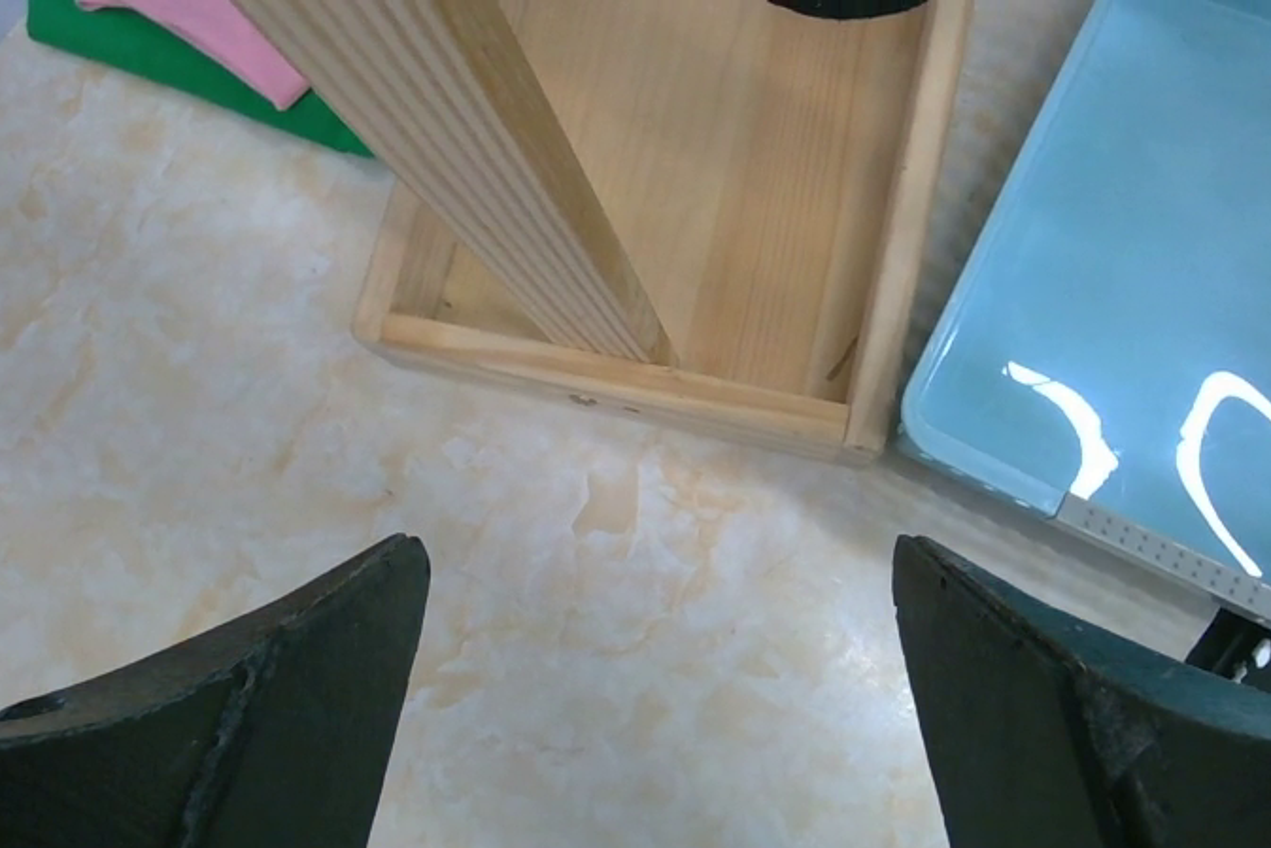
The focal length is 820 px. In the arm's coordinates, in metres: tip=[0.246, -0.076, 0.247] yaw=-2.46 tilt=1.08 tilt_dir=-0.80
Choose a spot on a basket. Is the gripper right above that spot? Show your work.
Basket: pixel (994, 482)
Spot straight below the gripper: (736, 595)
Error right in the picture ≈ 0.099 m
Error up in the picture ≈ 0.038 m
Picture right, in the arm's axes = (cos(yaw), sin(yaw)) = (cos(-2.46), sin(-2.46)) = (-0.777, -0.630)
Picture up, in the arm's axes = (-sin(yaw), cos(yaw)) = (0.630, -0.777)
Move = error right * picture right + error up * picture up = 0.099 * (-0.777, -0.630) + 0.038 * (0.630, -0.777) = (-0.053, -0.092) m
Target = tip + move = (0.246, -0.076) + (-0.053, -0.092) = (0.193, -0.168) m
Length of the move = sqrt((-0.053)^2 + (-0.092)^2) = 0.106 m
Lined up (within 0.02 m)? 0.106 >= 0.02, so no
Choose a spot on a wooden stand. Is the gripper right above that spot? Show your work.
Wooden stand: pixel (597, 369)
Spot straight below the gripper: (736, 595)
Error right in the picture ≈ -0.053 m
Error up in the picture ≈ 0.092 m
Picture right, in the arm's axes = (cos(yaw), sin(yaw)) = (cos(-2.46), sin(-2.46)) = (-0.777, -0.630)
Picture up, in the arm's axes = (-sin(yaw), cos(yaw)) = (0.630, -0.777)
Move = error right * picture right + error up * picture up = -0.053 * (-0.777, -0.630) + 0.092 * (0.630, -0.777) = (0.099, -0.038) m
Target = tip + move = (0.246, -0.076) + (0.099, -0.038) = (0.345, -0.114) m
Length of the move = sqrt(0.099^2 + (-0.038)^2) = 0.106 m
Lined up (within 0.02 m)? 0.106 >= 0.02, so no
